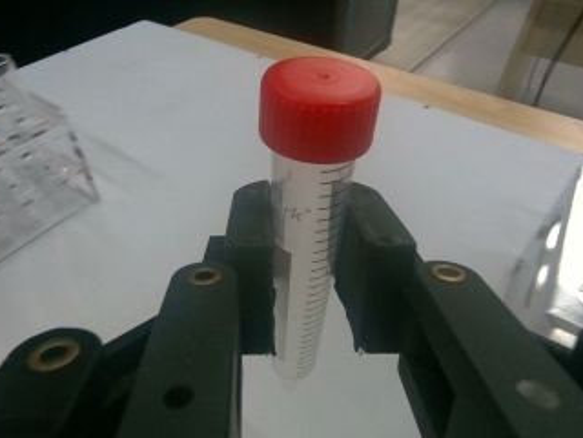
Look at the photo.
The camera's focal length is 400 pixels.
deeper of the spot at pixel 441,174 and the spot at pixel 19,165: The spot at pixel 441,174
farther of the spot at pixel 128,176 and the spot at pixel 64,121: The spot at pixel 128,176
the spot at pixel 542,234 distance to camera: 9 in
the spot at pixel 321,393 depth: 8 in
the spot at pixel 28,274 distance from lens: 9 in
